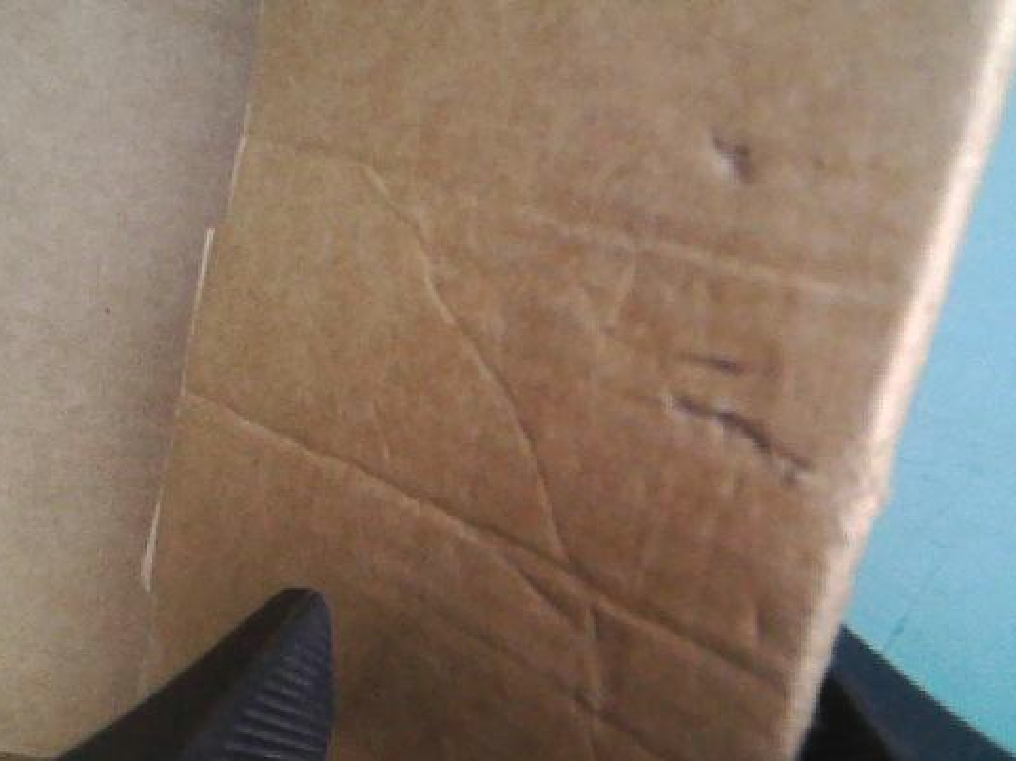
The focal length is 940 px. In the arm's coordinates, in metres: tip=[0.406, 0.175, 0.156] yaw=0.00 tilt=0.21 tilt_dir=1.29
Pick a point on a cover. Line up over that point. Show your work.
Cover: pixel (558, 381)
Where the gripper would land: (547, 659)
Gap right in the image ≈ -0.001 m
Gap up in the image ≈ 0.038 m
Image right, in the arm's axes = (cos(yaw), sin(yaw)) = (cos(0.00), sin(0.00)) = (1.000, 0.000)
Image up, in the arm's axes = (-sin(yaw), cos(yaw)) = (0.000, 1.000)
Move = gap right × image right + gap up × image up = -0.001 × (1.000, 0.000) + 0.038 × (0.000, 1.000) = (-0.001, 0.038) m
New position = tip + move = (0.406, 0.175) + (-0.001, 0.038) = (0.405, 0.213) m
Length of the move = √((-0.001)² + 0.038²) = 0.038 m
Lined up already (within 0.02 m)? 0.038 ≥ 0.02, so no
